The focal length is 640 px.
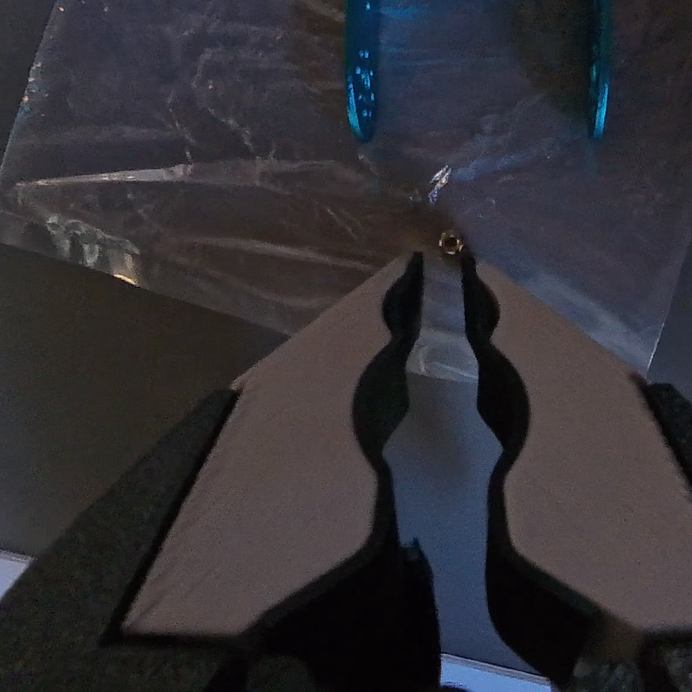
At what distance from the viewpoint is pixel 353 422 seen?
89 millimetres

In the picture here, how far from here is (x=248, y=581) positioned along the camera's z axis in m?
0.071

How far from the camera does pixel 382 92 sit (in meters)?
0.159

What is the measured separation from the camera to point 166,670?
0.213 ft

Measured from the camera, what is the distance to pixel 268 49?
0.168m

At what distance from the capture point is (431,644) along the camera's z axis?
153 mm

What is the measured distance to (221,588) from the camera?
0.071 meters

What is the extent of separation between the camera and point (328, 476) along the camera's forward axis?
0.082 metres
